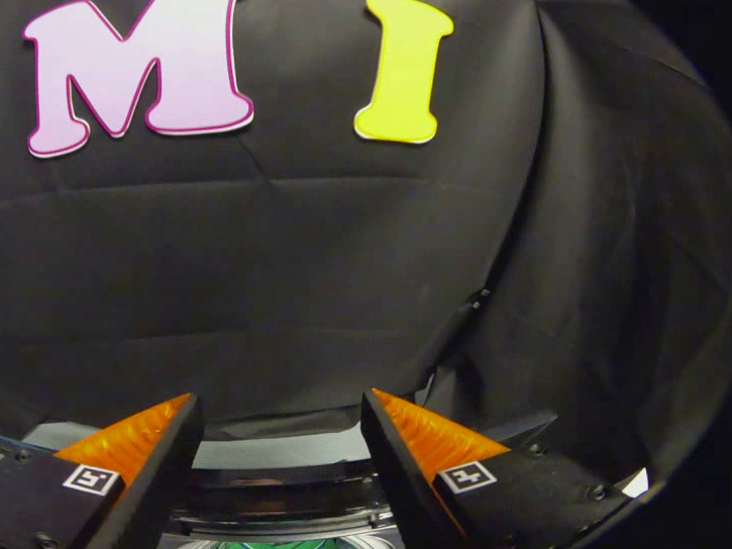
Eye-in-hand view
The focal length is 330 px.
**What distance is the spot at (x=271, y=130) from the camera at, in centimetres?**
I'd estimate 43 centimetres.

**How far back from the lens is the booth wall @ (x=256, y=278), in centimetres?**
Estimated at 56 centimetres.

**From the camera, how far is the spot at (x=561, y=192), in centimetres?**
Estimated at 59 centimetres.

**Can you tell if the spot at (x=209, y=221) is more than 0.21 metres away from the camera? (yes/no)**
yes

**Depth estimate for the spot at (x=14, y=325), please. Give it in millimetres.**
About 383 millimetres from the camera.

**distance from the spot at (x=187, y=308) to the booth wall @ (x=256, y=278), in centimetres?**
That's roughly 15 centimetres.

